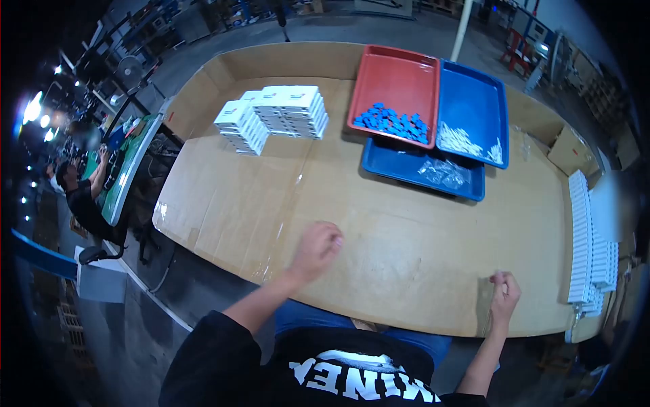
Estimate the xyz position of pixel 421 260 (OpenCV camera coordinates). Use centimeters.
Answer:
(22.5, 12.6, 47.2)

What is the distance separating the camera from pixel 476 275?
0.431 metres

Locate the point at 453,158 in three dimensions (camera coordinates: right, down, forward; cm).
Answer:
(36.2, -14.9, 52.7)

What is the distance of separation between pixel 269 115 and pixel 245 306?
50.1 cm

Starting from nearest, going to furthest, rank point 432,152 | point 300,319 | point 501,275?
point 501,275 < point 300,319 < point 432,152

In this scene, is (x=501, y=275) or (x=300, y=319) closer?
(x=501, y=275)

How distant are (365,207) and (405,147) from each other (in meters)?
0.211

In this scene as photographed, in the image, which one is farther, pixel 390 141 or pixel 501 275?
pixel 390 141

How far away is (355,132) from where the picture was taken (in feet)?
2.012

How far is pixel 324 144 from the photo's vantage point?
0.604m

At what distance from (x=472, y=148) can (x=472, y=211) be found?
0.178 m

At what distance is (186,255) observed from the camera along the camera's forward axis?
52.94 inches

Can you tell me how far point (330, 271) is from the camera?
19.14 inches

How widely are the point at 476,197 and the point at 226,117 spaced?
0.703 meters

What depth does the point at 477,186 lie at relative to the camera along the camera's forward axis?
0.477 m

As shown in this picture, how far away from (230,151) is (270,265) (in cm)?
41.7

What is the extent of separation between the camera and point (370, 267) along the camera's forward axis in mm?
483

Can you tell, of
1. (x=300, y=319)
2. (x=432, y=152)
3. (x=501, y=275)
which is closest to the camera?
(x=501, y=275)

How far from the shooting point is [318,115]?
548 millimetres

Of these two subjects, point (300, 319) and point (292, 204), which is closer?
point (300, 319)

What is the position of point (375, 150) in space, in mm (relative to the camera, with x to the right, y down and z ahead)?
(127, -164, 563)

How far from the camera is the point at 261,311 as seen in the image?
14.31 inches

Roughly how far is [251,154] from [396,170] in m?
0.443
